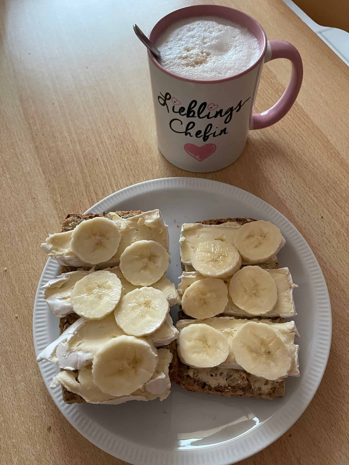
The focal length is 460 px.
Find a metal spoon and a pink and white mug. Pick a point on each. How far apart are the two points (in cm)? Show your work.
Metal spoon: at (146, 41), depth ~ 32.6 cm
Pink and white mug: at (215, 102), depth ~ 33.4 cm
Difference in the image plane ~ 6.4 cm
Depth difference = 33.4 - 32.6 = 0.8 cm
Distance = sqrt(difference in the image plane**2 + depth difference**2) = sqrt(6.4**2 + 0.8**2) = 6.4 cm
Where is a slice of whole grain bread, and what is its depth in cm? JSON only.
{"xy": [73, 317], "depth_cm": 34.8}
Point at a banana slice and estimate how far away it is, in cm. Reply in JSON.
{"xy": [124, 365], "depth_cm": 30.8}
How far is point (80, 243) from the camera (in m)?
0.344
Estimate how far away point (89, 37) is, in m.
0.499
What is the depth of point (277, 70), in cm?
46.3
